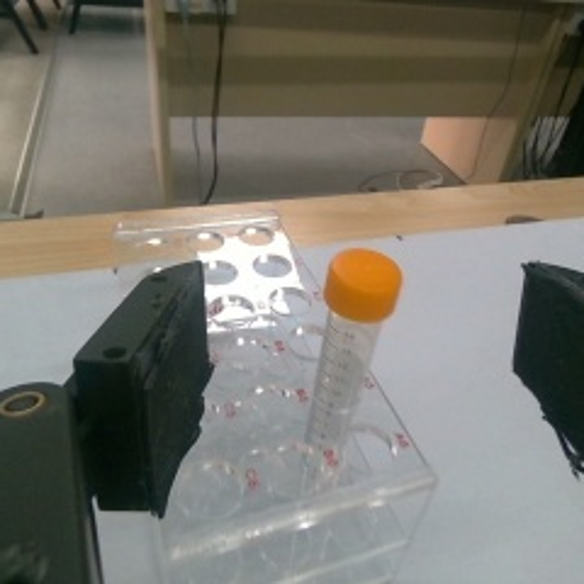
**The orange cap less wide than 0.93 centimetres?**
No.

